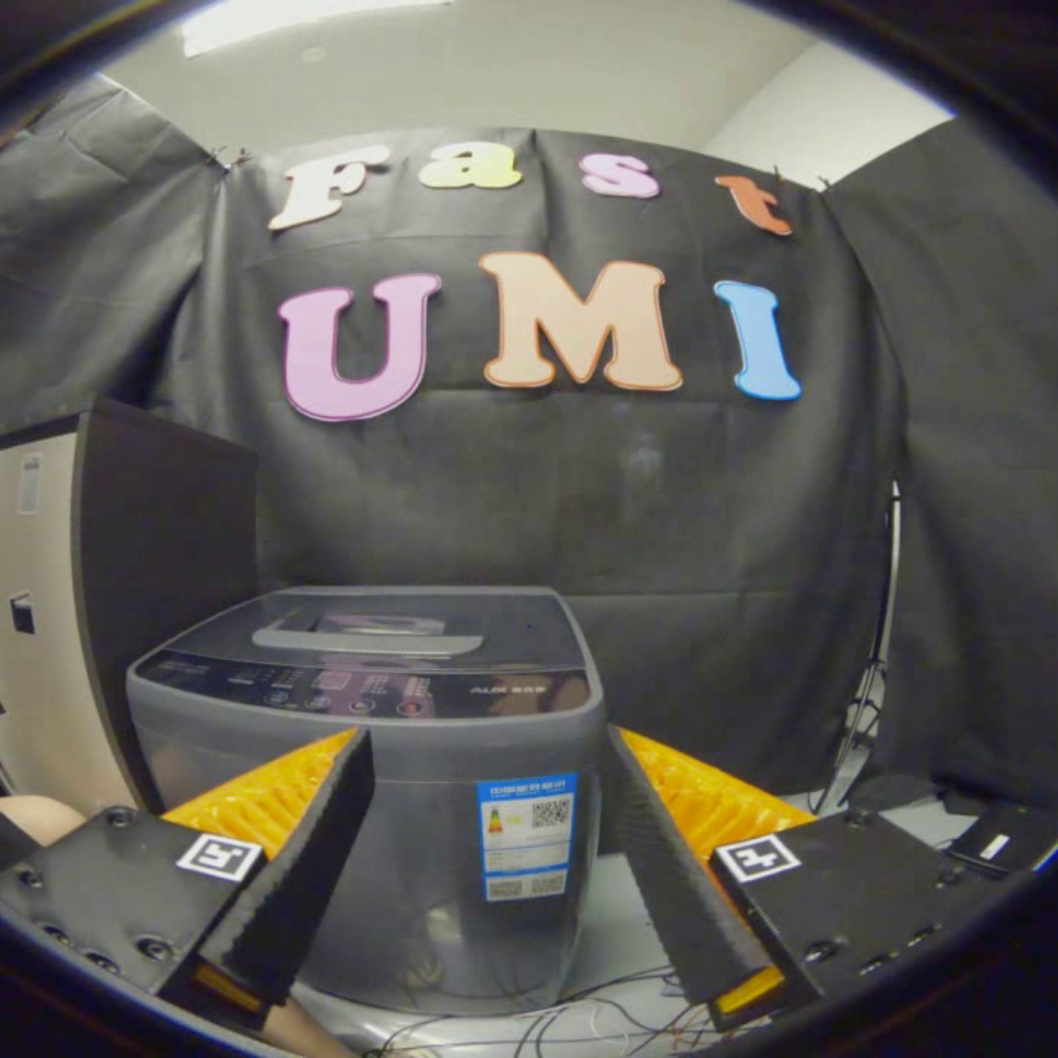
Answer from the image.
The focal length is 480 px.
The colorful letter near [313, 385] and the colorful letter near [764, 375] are 80.7 centimeters apart.
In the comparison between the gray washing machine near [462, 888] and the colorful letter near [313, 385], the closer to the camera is the gray washing machine.
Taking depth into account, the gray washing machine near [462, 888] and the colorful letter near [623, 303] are 92.0 centimeters apart.
